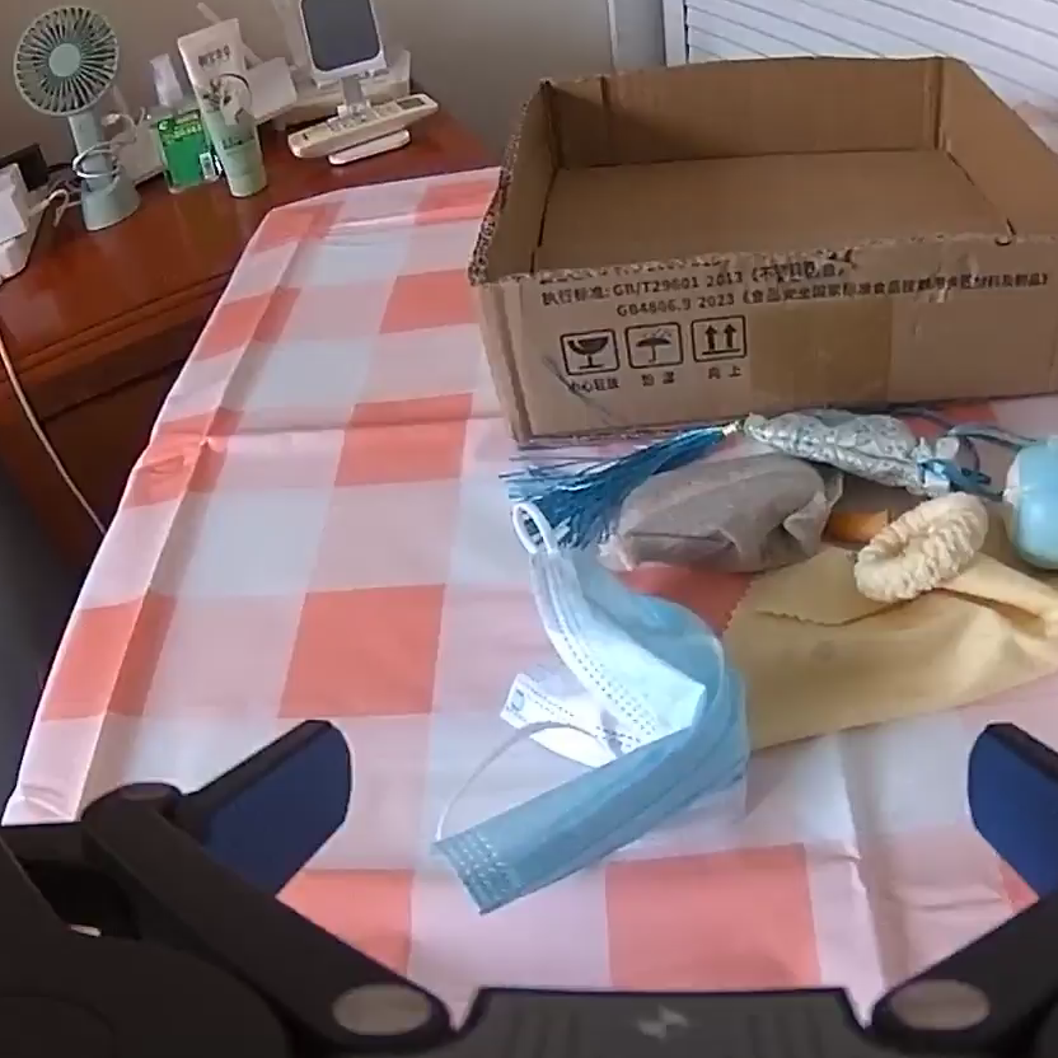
**Question:** how far away is the cardboard box at (x=936, y=285) from the camera in this shot
**Answer:** 33.9 cm

**Question:** What is the longest measurement of the cream scrunchie at (x=928, y=543)?
**Answer:** 4.8 cm

**Question:** How much is the distance from the wooden nightstand at (x=102, y=319) to the cream scrunchie at (x=928, y=543)?
**Answer:** 62.0 cm

**Question:** Looking at this photo, what's the depth of the wooden nightstand at (x=102, y=319)?
**Answer:** 61.5 cm

